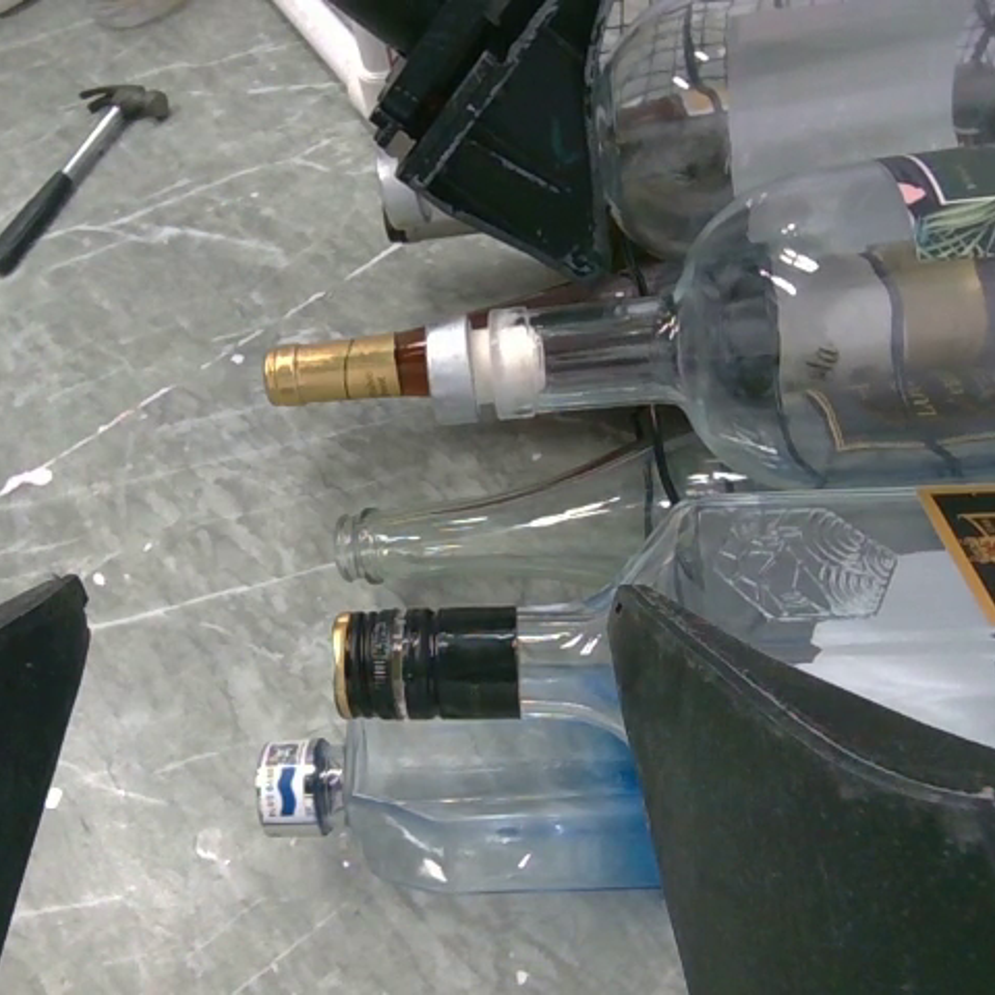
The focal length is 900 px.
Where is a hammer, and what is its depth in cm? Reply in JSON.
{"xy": [125, 102], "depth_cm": 62.2}
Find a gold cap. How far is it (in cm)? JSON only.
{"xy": [332, 372], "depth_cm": 40.8}
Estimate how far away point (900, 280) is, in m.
0.221
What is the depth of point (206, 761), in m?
0.397
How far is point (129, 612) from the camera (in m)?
0.441
